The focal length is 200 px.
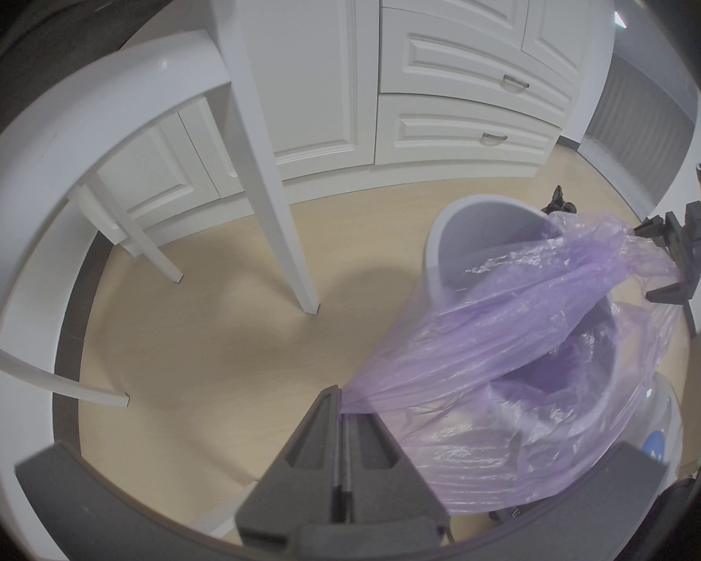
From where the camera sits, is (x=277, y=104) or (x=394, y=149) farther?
(x=394, y=149)

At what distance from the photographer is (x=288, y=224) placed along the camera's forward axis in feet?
0.648

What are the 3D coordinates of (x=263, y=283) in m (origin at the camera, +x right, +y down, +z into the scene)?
(-0.186, 0.007, 0.413)

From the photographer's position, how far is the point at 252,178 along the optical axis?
0.140 meters

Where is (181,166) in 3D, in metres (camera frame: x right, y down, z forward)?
(-0.370, -0.257, 0.329)

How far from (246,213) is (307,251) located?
0.231 metres

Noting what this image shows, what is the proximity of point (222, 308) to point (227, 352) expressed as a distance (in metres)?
0.098

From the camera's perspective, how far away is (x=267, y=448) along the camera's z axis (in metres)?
0.252

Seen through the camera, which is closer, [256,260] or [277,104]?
[277,104]

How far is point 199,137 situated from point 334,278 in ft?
1.362

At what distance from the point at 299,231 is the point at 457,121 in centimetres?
51.3

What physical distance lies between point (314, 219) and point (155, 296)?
1.544 ft

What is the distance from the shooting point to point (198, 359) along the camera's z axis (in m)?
0.326

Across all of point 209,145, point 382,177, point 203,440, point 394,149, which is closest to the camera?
point 203,440

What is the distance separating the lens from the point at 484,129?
452 mm

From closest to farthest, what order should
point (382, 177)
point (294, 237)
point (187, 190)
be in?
point (294, 237) < point (187, 190) < point (382, 177)

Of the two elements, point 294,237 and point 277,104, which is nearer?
point 294,237

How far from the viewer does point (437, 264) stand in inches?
5.17

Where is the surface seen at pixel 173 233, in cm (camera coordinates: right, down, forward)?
(-51.5, -14.1, 46.7)

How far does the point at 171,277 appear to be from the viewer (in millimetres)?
394

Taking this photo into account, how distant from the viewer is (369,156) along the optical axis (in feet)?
1.551

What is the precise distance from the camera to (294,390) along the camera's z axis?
1.010 ft

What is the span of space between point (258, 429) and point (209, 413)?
0.332 ft
